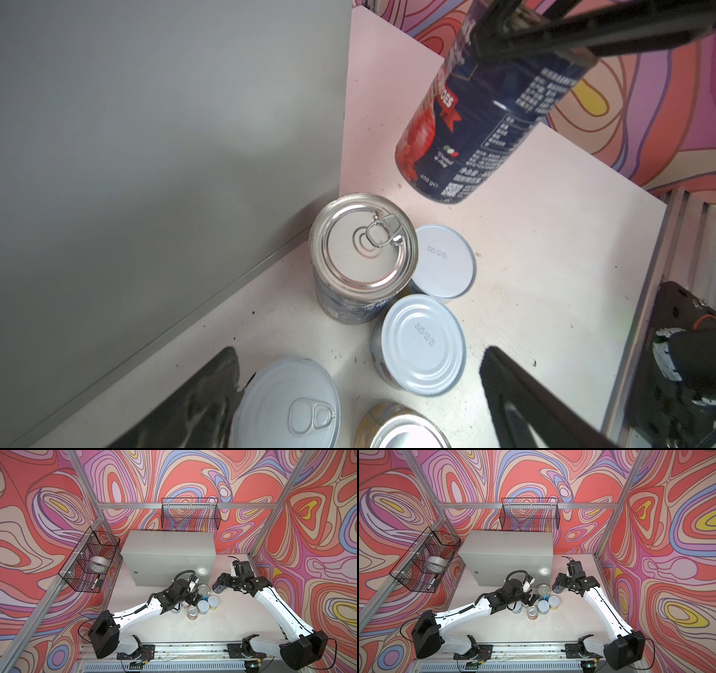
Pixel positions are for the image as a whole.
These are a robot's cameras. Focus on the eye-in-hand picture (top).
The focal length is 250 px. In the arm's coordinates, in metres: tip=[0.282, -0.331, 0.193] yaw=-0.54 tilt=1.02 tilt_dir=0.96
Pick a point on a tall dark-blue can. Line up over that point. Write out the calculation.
Tall dark-blue can: at (484, 128)
Going straight down, the gripper lands at: (336, 378)
Error right in the picture ≈ 0.068 m
Error up in the picture ≈ 0.106 m
Picture right, in the arm's axes = (cos(yaw), sin(yaw)) = (cos(-0.54), sin(-0.54)) = (0.858, -0.514)
Picture up, in the arm's axes = (-sin(yaw), cos(yaw)) = (0.514, 0.858)
Move = error right × picture right + error up × picture up = 0.068 × (0.858, -0.514) + 0.106 × (0.514, 0.858) = (0.113, 0.056) m
Target = tip + move = (0.282, -0.331) + (0.113, 0.056) = (0.395, -0.275) m
Length of the move = √(0.113² + 0.056²) = 0.126 m
Already lined up (within 0.02 m)? 0.126 ≥ 0.02, so no
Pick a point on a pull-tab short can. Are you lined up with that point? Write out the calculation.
Pull-tab short can: at (286, 407)
Going straight down, the gripper lands at: (336, 378)
Error right in the picture ≈ -0.038 m
Error up in the picture ≈ -0.019 m
Picture right, in the arm's axes = (cos(yaw), sin(yaw)) = (cos(-0.54), sin(-0.54)) = (0.858, -0.514)
Picture up, in the arm's axes = (-sin(yaw), cos(yaw)) = (0.514, 0.858)
Move = error right × picture right + error up × picture up = -0.038 × (0.858, -0.514) + (-0.019) × (0.514, 0.858) = (-0.042, 0.003) m
Target = tip + move = (0.282, -0.331) + (-0.042, 0.003) = (0.240, -0.328) m
Length of the move = √((-0.042)² + 0.003²) = 0.042 m
Lined up (within 0.02 m)? 0.042 ≥ 0.02, so no
